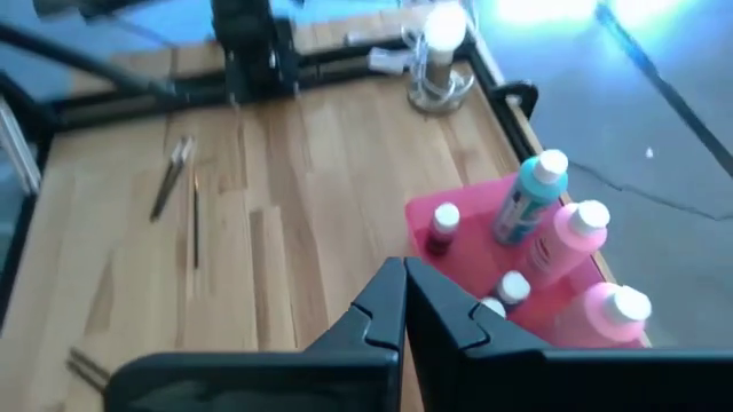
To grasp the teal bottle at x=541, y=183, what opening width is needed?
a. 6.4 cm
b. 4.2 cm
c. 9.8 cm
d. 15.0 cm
b
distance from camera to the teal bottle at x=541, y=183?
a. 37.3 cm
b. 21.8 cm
a
